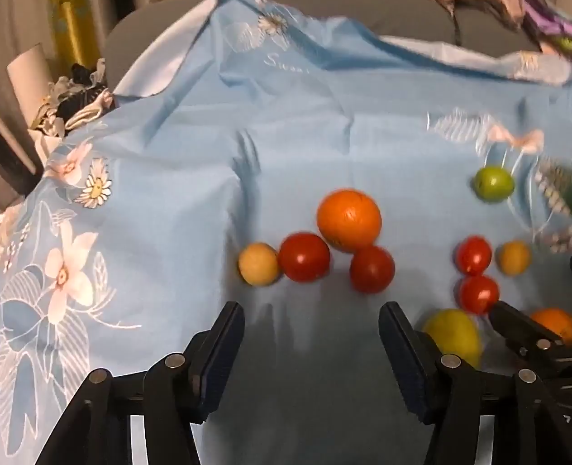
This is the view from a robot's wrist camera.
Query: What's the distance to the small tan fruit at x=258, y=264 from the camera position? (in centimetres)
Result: Looking through the camera, the small tan fruit at x=258, y=264 is about 15.9 centimetres away.
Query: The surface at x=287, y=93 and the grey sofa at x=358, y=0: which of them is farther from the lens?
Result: Measured from the camera, the farther of the surface at x=287, y=93 and the grey sofa at x=358, y=0 is the grey sofa at x=358, y=0.
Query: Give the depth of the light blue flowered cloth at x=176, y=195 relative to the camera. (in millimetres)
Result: Looking through the camera, the light blue flowered cloth at x=176, y=195 is about 213 millimetres away.
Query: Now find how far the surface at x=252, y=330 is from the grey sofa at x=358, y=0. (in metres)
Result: Measured point to point, the grey sofa at x=358, y=0 and the surface at x=252, y=330 are 0.584 metres apart.
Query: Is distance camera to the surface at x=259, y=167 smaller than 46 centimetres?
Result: Yes
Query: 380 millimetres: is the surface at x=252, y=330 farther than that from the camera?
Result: No
